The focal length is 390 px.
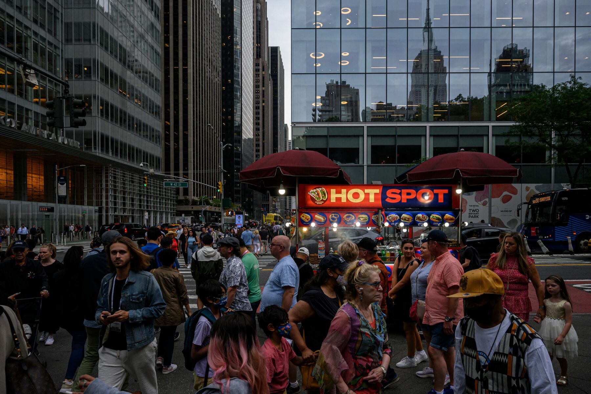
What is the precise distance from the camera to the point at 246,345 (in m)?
2.44

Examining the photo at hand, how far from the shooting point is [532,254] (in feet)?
74.1

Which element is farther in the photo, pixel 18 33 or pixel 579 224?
pixel 18 33

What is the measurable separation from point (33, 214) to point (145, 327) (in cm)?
3954

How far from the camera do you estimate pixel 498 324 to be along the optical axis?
250 centimetres

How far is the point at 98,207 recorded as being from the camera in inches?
1766

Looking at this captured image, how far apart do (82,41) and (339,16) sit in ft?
95.3

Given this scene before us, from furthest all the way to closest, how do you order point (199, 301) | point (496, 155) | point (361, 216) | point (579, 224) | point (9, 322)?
point (496, 155) > point (579, 224) > point (361, 216) > point (199, 301) > point (9, 322)

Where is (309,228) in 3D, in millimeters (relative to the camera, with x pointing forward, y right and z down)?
(9688, 339, 781)

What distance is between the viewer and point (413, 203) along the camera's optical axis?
962 cm

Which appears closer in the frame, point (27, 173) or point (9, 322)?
point (9, 322)

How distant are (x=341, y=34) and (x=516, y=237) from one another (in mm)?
30262

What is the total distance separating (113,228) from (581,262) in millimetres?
29125

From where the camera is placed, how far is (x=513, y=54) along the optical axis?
31.4 m

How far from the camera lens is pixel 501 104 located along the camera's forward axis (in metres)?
31.6

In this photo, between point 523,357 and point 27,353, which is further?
point 27,353

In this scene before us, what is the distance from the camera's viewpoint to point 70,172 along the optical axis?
44.5m

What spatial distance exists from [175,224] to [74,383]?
3596cm

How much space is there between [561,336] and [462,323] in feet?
10.5

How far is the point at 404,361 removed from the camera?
19.6ft

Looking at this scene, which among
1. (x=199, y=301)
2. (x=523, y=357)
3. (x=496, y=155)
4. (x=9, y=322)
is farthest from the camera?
(x=496, y=155)

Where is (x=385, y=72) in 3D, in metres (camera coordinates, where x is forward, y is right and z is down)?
(31.77, 7.38, -10.17)

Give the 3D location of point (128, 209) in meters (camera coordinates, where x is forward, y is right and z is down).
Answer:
(50.22, -21.55, 1.59)
